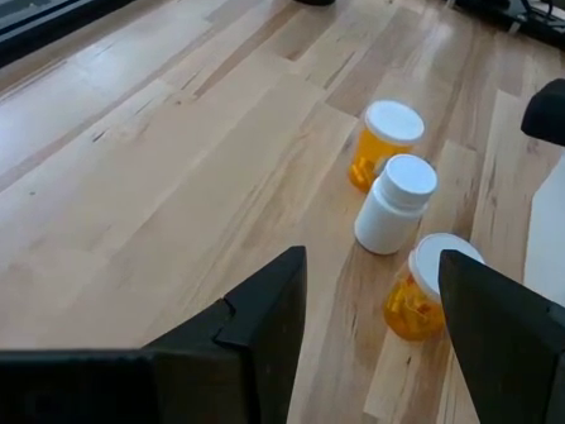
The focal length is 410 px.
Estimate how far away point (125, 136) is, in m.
0.32
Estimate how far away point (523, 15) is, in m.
0.64
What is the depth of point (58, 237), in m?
0.25
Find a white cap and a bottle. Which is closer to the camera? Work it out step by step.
White cap: at (393, 120), depth ≈ 31.0 cm
Bottle: at (396, 203), depth ≈ 27.0 cm
Depths: 27.0 < 31.0
Closer to the camera: bottle
